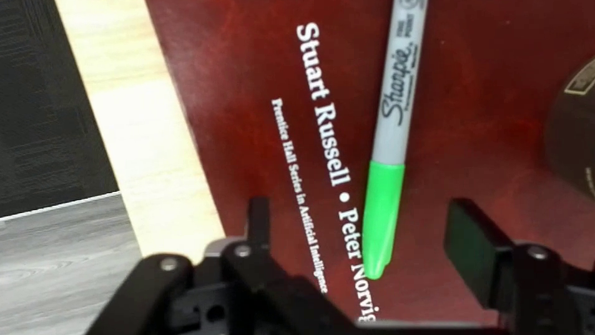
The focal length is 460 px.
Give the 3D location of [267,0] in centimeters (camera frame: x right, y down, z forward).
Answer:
(-1.1, -6.0, 16.5)

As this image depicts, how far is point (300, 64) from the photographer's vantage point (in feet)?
0.570

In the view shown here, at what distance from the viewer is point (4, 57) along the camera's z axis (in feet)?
3.285

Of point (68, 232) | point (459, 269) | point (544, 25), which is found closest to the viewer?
point (459, 269)

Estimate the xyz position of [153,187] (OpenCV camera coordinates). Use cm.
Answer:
(-7.0, 1.0, 21.9)

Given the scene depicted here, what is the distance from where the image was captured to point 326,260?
0.202 m

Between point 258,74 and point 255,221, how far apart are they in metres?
0.061

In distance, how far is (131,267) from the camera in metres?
1.223

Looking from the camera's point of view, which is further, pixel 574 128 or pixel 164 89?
pixel 164 89

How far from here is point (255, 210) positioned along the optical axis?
14.6 cm

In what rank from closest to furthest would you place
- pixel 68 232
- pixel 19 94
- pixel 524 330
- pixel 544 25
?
pixel 524 330 → pixel 544 25 → pixel 19 94 → pixel 68 232

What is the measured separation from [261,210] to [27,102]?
109.5cm

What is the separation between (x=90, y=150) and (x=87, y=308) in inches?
18.30

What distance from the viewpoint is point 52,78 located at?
40.54 inches

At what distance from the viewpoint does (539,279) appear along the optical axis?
108mm

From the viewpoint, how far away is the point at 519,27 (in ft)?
0.589

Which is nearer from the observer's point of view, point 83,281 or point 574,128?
point 574,128

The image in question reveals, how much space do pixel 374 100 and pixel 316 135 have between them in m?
0.026

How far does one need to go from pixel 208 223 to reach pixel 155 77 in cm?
7.5

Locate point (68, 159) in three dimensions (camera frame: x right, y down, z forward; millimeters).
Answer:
(-558, -21, 1091)

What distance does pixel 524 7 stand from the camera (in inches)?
6.97

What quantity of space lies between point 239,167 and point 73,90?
1.009 m

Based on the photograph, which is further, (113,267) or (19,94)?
(113,267)
